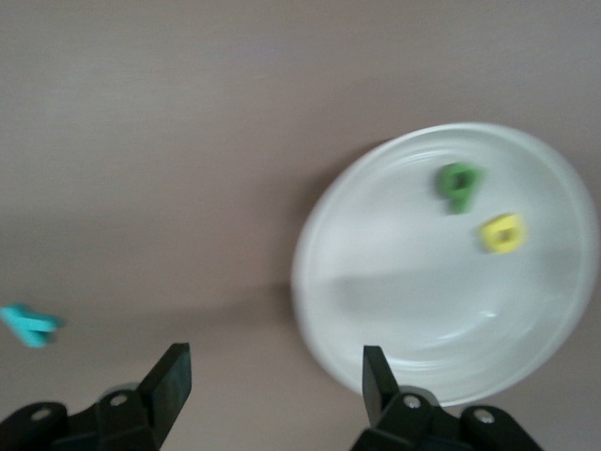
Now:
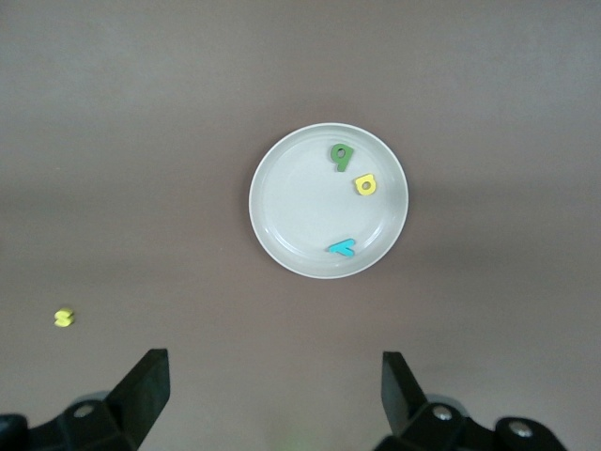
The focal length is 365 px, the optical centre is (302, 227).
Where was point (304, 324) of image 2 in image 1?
out of view
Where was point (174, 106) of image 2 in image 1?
[136, 119]
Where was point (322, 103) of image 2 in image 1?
[419, 91]
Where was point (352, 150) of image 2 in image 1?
[480, 173]
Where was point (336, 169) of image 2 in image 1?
[450, 211]
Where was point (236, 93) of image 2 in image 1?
[254, 84]
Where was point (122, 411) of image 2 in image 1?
on the gripper
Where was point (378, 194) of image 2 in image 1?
[528, 249]
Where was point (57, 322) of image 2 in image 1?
out of view
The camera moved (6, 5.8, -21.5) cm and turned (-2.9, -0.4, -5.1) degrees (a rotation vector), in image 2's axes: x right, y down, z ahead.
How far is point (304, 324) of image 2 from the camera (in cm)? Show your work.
Same point in image 1: out of view, so can't triangulate
Estimated depth ~ 53.0 cm
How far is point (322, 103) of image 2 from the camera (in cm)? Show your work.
Same point in image 1: (419, 91)
Lens distortion: small
Without the rotation = (419, 91) rotated by (2.9, 0.4, 5.1) degrees = (437, 81)
Shift in x = 437 - 322 = 115 px
Pixels from centre = 437 - 302 = 135 px
Depth = (focal length * move right - pixels from centre * move ahead) / shift = (365 * 6 - 135 * (-21.5)) / 115 = (2190 - (-2902.5)) / 115 = 5092.5 / 115 = 44.3 cm
